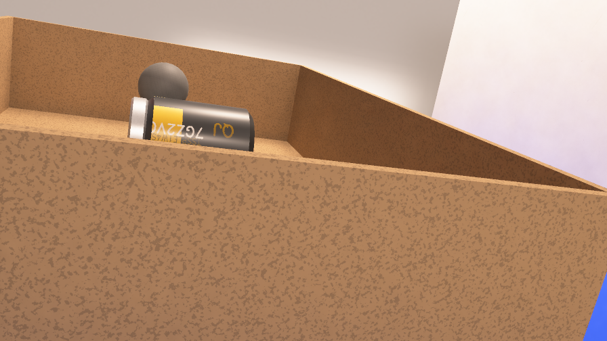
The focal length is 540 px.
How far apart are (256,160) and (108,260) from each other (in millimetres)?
67

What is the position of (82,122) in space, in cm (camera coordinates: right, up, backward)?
(-29.0, 6.4, -71.5)

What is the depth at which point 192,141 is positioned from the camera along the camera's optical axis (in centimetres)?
49.7

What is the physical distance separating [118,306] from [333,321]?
0.091 m

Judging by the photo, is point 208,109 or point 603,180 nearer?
point 208,109

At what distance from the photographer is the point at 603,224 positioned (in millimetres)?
266

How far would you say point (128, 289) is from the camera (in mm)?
210

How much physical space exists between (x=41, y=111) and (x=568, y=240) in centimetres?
67.7

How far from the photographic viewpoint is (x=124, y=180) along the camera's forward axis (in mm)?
197

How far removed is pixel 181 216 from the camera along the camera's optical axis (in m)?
0.207

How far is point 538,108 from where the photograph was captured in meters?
0.866

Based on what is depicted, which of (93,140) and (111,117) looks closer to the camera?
(93,140)

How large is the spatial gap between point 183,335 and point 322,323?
0.059 m

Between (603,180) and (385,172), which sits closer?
(385,172)

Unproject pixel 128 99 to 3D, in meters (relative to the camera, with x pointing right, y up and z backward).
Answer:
(-0.244, 0.098, -0.757)

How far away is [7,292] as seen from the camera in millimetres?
198

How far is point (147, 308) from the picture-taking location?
0.703ft
